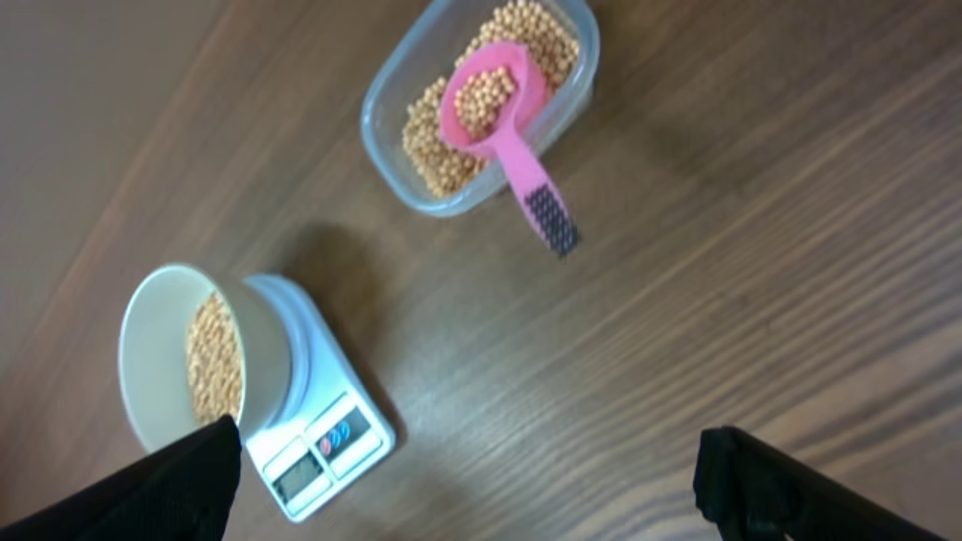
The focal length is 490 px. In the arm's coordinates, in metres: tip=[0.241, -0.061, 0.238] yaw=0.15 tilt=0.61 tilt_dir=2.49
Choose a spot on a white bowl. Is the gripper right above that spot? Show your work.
White bowl: at (172, 292)
Spot straight below the gripper: (645, 323)
Error right in the image: about -0.385 m
Error up in the image: about 0.013 m
Image right, in the arm's axes = (cos(yaw), sin(yaw)) = (cos(0.15), sin(0.15)) = (0.989, 0.149)
Image up, in the arm's axes = (-sin(yaw), cos(yaw)) = (-0.149, 0.989)
Move = error right * image right + error up * image up = -0.385 * (0.989, 0.149) + 0.013 * (-0.149, 0.989) = (-0.383, -0.045) m
Goal = tip + move = (0.241, -0.061) + (-0.383, -0.045) = (-0.142, -0.106) m
Distance to move = sqrt((-0.383)^2 + (-0.045)^2) = 0.386 m
Lined up (within 0.02 m)? 0.386 >= 0.02, so no
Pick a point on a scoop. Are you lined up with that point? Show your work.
Scoop: at (505, 148)
Spot straight below the gripper: (645, 323)
Error right in the image: about -0.068 m
Error up in the image: about 0.106 m
Image right, in the arm's axes = (cos(yaw), sin(yaw)) = (cos(0.15), sin(0.15)) = (0.989, 0.149)
Image up, in the arm's axes = (-sin(yaw), cos(yaw)) = (-0.149, 0.989)
Move = error right * image right + error up * image up = -0.068 * (0.989, 0.149) + 0.106 * (-0.149, 0.989) = (-0.083, 0.095) m
Goal = tip + move = (0.241, -0.061) + (-0.083, 0.095) = (0.158, 0.034) m
Distance to move = sqrt((-0.083)^2 + 0.095^2) = 0.126 m
Lined up (within 0.02 m)? 0.126 >= 0.02, so no
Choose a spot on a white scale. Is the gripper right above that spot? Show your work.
White scale: at (316, 450)
Spot straight below the gripper: (645, 323)
Error right in the image: about -0.276 m
Error up in the image: about -0.127 m
Image right, in the arm's axes = (cos(yaw), sin(yaw)) = (cos(0.15), sin(0.15)) = (0.989, 0.149)
Image up, in the arm's axes = (-sin(yaw), cos(yaw)) = (-0.149, 0.989)
Move = error right * image right + error up * image up = -0.276 * (0.989, 0.149) + (-0.127) * (-0.149, 0.989) = (-0.254, -0.167) m
Goal = tip + move = (0.241, -0.061) + (-0.254, -0.167) = (-0.013, -0.228) m
Distance to move = sqrt((-0.254)^2 + (-0.167)^2) = 0.304 m
Lined up (within 0.02 m)? 0.304 >= 0.02, so no
